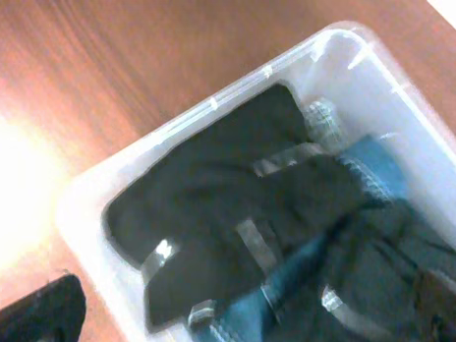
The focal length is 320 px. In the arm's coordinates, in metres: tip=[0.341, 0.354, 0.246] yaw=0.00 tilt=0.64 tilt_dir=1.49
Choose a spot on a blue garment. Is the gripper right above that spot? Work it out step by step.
Blue garment: at (234, 334)
Where the gripper would land: (224, 264)
Gap right in the picture ≈ 0.009 m
Gap up in the picture ≈ -0.056 m
Picture right, in the arm's axes = (cos(yaw), sin(yaw)) = (cos(0.00), sin(0.00)) = (1.000, 0.000)
Picture up, in the arm's axes = (-sin(yaw), cos(yaw)) = (0.000, 1.000)
Move = gap right · picture right + gap up · picture up = 0.009 · (1.000, 0.000) + (-0.056) · (0.000, 1.000) = (0.009, -0.056) m
New position = tip + move = (0.341, 0.354) + (0.009, -0.056) = (0.350, 0.298) m
Length of the move = √(0.009² + (-0.056)²) = 0.057 m
Lined up (within 0.02 m)? 0.057 ≥ 0.02, so no
